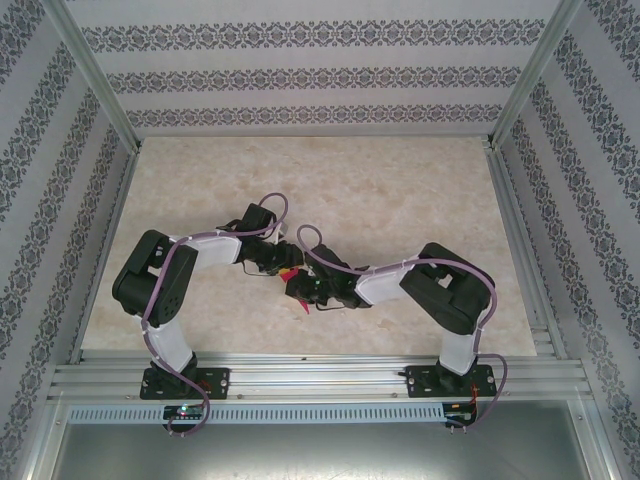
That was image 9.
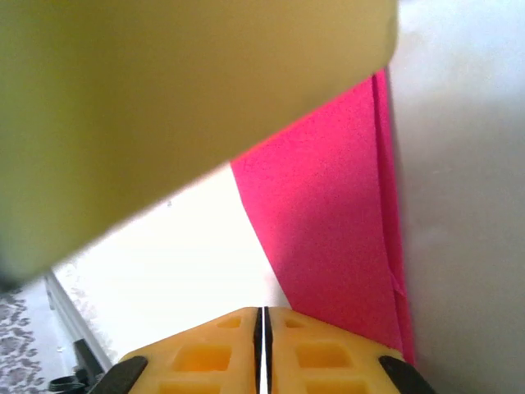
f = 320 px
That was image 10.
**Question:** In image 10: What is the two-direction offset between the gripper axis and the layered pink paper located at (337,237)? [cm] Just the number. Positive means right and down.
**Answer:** (1.6, -3.4)

